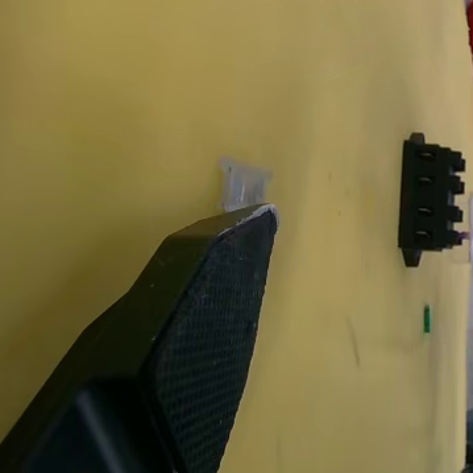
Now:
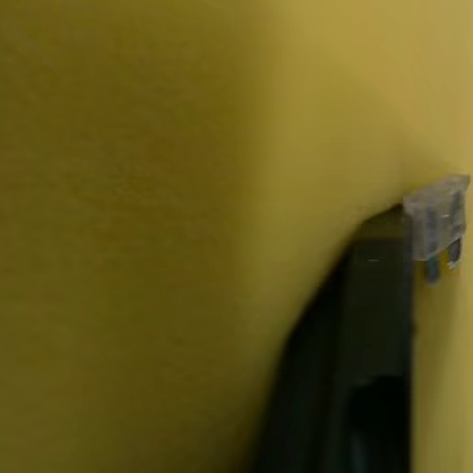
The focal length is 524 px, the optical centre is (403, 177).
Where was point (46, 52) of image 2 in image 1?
out of view
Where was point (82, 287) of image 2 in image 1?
out of view
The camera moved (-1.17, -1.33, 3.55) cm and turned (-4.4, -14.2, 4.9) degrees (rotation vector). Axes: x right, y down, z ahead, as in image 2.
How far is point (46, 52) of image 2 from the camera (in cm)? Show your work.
In image 1: out of view, so can't triangulate
Depth: about 4.7 cm
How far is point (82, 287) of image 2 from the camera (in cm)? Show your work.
In image 1: out of view, so can't triangulate
Depth: about 4.9 cm
